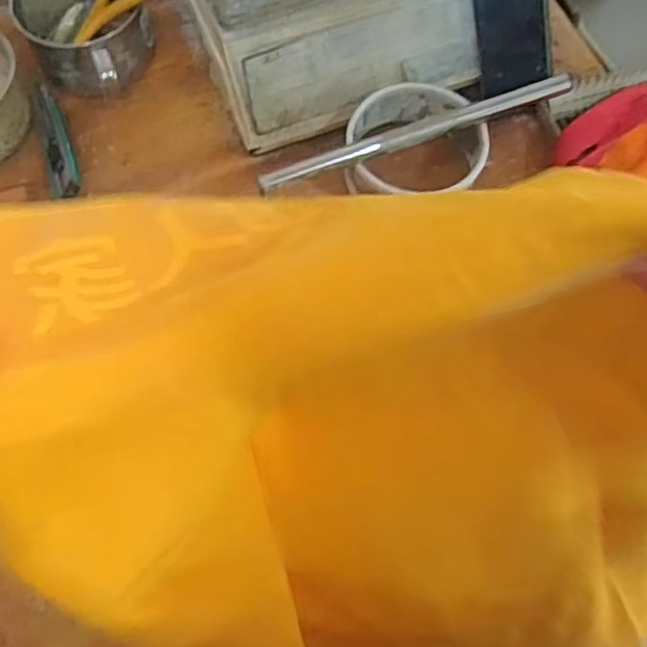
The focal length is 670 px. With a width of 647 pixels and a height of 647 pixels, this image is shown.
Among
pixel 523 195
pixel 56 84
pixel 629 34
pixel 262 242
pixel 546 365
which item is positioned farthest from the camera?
pixel 629 34

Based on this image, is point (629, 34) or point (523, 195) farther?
point (629, 34)

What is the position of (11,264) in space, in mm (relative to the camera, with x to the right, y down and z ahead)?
(-146, -28, 303)

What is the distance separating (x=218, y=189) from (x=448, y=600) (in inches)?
17.17

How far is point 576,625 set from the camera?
18.22 inches

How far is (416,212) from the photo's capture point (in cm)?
30.3

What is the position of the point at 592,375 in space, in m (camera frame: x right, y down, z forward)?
(0.144, 0.028, 0.372)

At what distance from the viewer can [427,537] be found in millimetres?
448

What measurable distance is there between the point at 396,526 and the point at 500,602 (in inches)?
3.51

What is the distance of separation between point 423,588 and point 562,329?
21.1cm

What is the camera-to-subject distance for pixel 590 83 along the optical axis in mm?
721

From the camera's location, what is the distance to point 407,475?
433mm

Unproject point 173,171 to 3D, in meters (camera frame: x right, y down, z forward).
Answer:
(-0.154, -0.156, 0.679)

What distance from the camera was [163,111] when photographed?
0.704 metres

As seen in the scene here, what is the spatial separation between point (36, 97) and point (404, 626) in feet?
2.013

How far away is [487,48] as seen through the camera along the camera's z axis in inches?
27.26

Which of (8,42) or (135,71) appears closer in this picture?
(8,42)

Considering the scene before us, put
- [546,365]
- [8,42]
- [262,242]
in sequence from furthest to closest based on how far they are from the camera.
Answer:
[8,42]
[546,365]
[262,242]

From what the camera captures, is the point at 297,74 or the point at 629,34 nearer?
the point at 297,74

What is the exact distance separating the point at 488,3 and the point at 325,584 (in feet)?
1.842

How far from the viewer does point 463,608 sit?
1.525ft

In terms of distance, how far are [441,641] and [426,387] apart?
20.3 centimetres

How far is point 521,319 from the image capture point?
0.365 meters
